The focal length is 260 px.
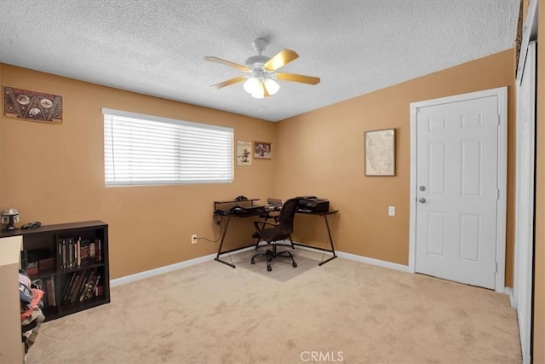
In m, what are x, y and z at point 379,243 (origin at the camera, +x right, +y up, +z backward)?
(1.47, -0.84, -3.53)

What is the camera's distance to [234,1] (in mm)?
1673

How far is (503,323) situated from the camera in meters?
2.13

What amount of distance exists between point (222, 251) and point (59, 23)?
10.4ft

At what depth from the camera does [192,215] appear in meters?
3.65

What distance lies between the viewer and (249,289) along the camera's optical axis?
9.26ft

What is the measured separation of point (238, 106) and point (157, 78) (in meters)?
1.32

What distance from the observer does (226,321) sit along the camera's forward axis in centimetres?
219

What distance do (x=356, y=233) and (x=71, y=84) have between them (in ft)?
12.8

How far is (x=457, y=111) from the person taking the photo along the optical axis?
2.89m

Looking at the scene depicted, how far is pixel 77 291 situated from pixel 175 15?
8.49 ft

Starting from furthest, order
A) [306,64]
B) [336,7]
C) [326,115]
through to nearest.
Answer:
1. [326,115]
2. [306,64]
3. [336,7]

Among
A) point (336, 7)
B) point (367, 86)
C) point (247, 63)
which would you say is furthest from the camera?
point (367, 86)

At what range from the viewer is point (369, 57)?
253 cm

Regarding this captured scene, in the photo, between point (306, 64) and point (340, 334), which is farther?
point (306, 64)

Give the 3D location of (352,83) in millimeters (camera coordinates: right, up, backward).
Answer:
(993, 1218, -3176)

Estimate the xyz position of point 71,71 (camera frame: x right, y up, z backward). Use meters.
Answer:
(-1.95, 1.07, -2.49)

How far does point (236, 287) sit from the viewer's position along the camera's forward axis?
287 centimetres

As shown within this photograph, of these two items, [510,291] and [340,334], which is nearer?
[340,334]

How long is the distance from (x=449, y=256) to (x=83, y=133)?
4.29 m

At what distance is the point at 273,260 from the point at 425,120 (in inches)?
108

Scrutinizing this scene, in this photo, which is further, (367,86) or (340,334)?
(367,86)

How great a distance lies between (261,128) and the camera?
4629 mm
